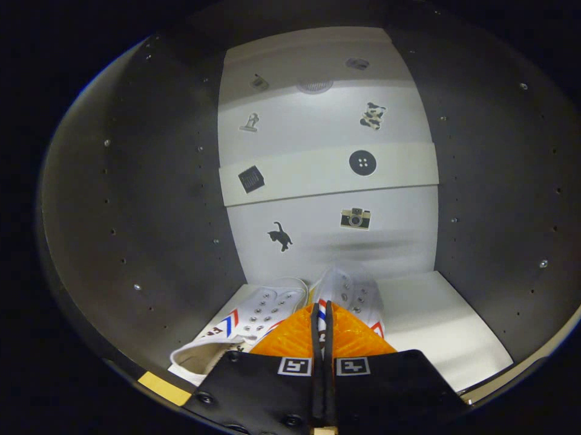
more distant of the spot at x=264, y=177 / the spot at x=349, y=348 = spot at x=264, y=177
depth at the spot at x=203, y=116 (m) = 0.27
the spot at x=402, y=189 z distance from camera (m) = 0.26
the spot at x=264, y=177–the spot at x=462, y=168 distance (m) = 0.28
real distance the spot at x=203, y=116 to the spot at x=236, y=299 (m) = 0.35
